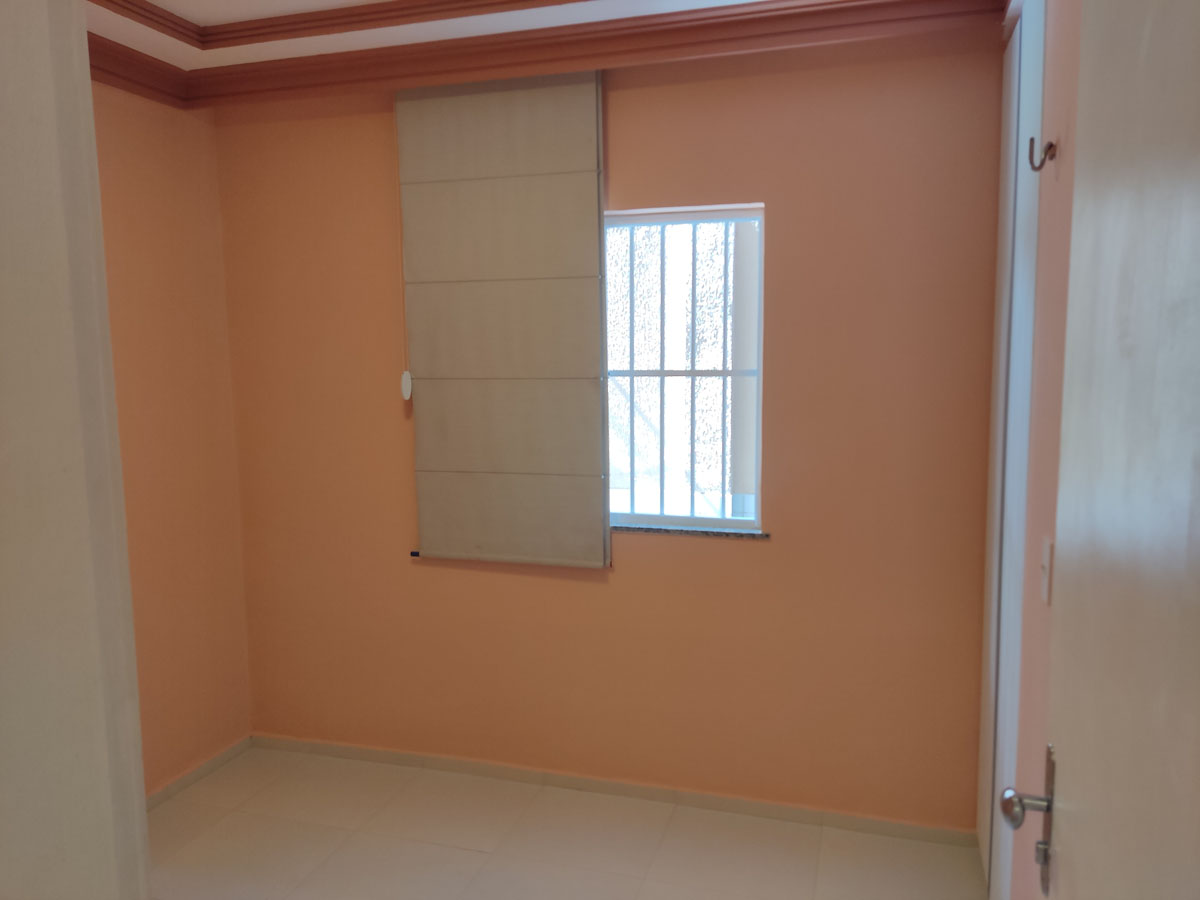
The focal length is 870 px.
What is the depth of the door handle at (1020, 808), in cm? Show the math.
Edge pixels: (1052, 744), (1043, 895)
Actual size ~ 17.3 cm
Apparent size = sqrt((1052 - 1043)**2 + (895 - 744)**2) = 151 px
Distance from the camera = focal length * actual size / apparent size = 870 * 17.3 / 151 = 99.7 cm
